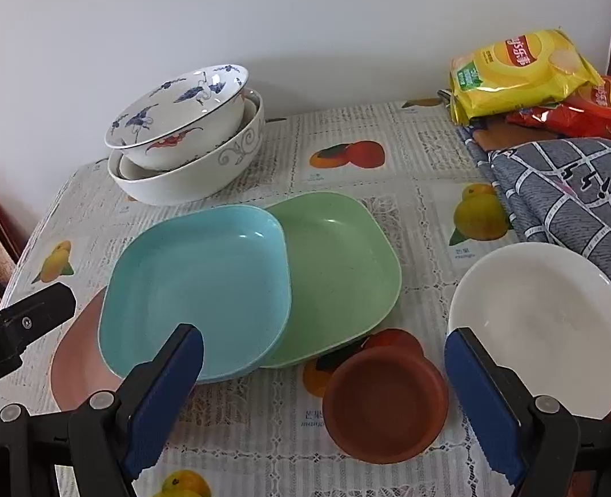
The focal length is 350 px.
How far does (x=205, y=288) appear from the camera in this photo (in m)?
0.260

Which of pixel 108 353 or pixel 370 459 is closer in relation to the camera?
pixel 370 459

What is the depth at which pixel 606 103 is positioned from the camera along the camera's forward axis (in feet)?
0.883

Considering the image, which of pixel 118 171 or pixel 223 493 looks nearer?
pixel 223 493

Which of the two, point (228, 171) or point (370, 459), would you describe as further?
point (228, 171)

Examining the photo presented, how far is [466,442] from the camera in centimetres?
17.9

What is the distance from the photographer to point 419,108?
0.427 m

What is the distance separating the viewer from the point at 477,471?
16.5 centimetres

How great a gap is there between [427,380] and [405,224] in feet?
0.494

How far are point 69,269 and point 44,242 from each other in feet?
0.348

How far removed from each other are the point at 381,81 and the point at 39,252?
54.3 cm

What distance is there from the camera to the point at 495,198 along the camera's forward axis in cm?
29.1

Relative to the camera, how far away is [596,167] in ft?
0.778

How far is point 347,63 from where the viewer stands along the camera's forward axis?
0.427 metres

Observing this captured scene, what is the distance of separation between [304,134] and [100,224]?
29.0 centimetres

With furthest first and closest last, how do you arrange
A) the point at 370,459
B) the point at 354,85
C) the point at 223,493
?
the point at 354,85 → the point at 223,493 → the point at 370,459

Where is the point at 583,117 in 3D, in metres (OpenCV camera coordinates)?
(0.315, -0.147, 0.288)

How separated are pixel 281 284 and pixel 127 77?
42.5 cm

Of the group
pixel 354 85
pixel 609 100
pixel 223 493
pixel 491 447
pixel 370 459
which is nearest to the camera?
pixel 491 447

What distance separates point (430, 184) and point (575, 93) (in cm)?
23.4

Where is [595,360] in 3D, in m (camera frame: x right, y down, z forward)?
(0.178, 0.072, 0.154)

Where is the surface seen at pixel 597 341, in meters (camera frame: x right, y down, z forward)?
(0.181, 0.061, 0.158)

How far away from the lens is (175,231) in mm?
278
